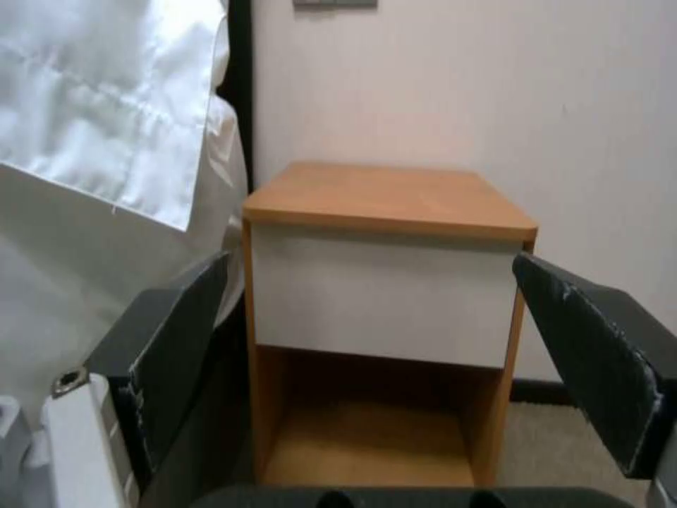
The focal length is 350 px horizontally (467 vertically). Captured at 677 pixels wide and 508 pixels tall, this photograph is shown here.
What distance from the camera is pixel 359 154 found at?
2.481 feet

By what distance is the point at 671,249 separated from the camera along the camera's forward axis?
0.736 m

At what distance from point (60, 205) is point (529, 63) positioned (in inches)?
30.45

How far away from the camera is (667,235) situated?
730 mm

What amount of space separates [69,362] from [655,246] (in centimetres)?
101.1

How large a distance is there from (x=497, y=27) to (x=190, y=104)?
67.9 cm

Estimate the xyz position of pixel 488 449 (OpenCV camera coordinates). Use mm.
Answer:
(237, 232, 537)

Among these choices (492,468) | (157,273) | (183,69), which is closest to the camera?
(183,69)

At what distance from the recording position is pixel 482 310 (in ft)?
1.519

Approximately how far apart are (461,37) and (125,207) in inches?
26.82

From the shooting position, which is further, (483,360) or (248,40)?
(248,40)

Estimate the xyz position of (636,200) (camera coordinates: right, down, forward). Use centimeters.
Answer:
(63.5, -8.4, 72.0)

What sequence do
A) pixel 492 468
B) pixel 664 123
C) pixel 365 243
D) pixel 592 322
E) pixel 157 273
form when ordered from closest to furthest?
pixel 592 322
pixel 157 273
pixel 365 243
pixel 492 468
pixel 664 123

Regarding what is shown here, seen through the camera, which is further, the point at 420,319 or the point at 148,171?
the point at 420,319

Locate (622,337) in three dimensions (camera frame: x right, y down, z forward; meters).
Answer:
(0.064, 0.014, 0.076)

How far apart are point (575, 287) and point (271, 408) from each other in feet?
1.965

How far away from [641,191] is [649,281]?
163 mm

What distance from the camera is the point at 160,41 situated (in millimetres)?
196

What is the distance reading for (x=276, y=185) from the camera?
562 millimetres

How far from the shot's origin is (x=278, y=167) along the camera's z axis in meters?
0.784

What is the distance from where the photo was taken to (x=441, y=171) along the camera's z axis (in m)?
0.719

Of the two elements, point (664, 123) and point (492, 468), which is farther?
point (664, 123)

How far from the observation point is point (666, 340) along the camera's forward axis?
0.245 ft
